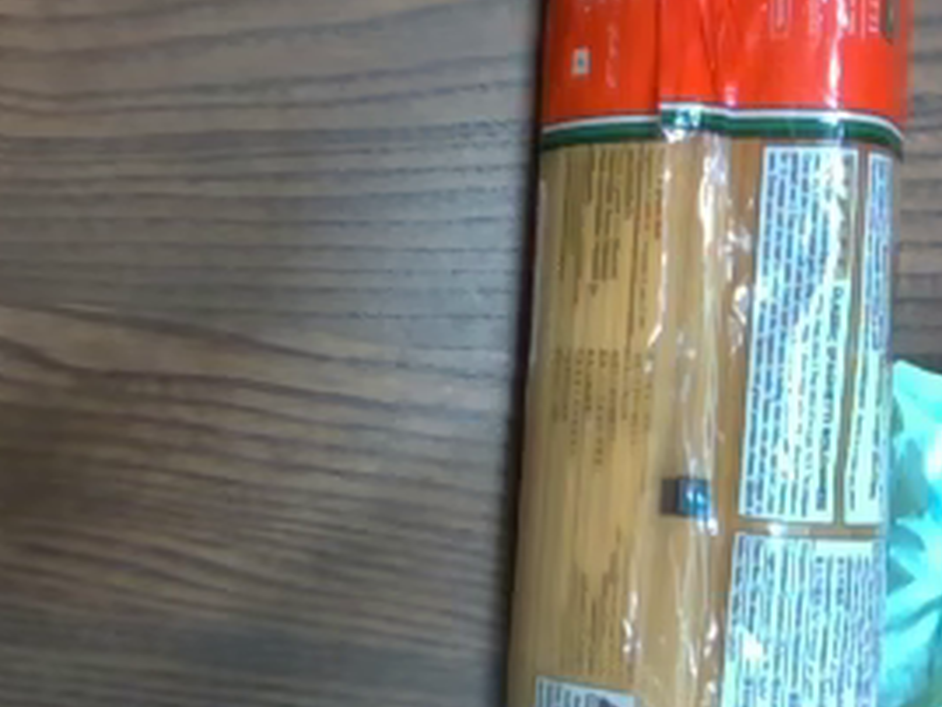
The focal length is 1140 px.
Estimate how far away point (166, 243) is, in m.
0.27
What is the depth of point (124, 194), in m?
0.27
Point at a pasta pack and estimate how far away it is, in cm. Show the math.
Position in the image: (709, 400)
Edges: (521, 397), (889, 415)
Size in pixels = sqrt((889 - 521)**2 + (415 - 397)**2) = 368 px
True size ~ 7.4 cm
Distance = focal length * true size / size in pixels = 1140 * 7.4 / 368 = 22.9 cm
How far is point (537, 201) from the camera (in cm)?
25.4
